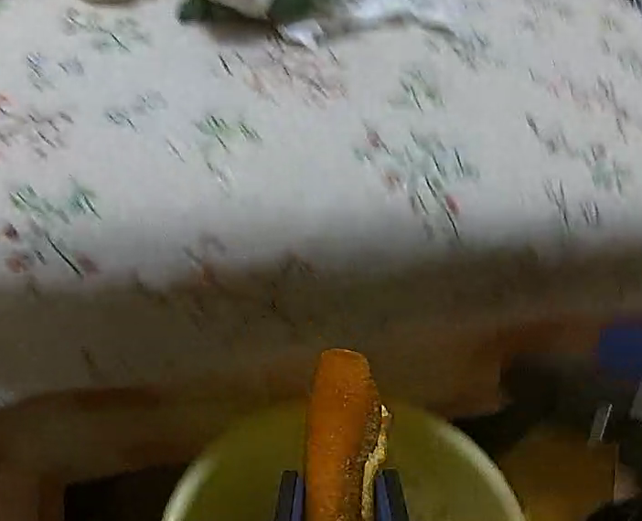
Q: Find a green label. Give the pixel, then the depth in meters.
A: green label not visible
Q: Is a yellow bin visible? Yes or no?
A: yes
